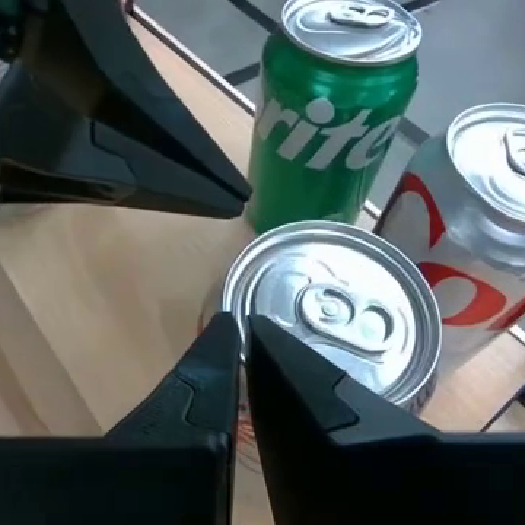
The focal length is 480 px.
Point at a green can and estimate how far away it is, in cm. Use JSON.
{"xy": [340, 50], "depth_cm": 17.5}
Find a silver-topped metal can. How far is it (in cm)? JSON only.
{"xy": [320, 276], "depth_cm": 12.5}
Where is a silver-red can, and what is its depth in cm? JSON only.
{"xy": [511, 196], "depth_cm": 13.8}
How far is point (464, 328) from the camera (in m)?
0.169
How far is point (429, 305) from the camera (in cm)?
12.1
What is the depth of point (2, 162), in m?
0.099
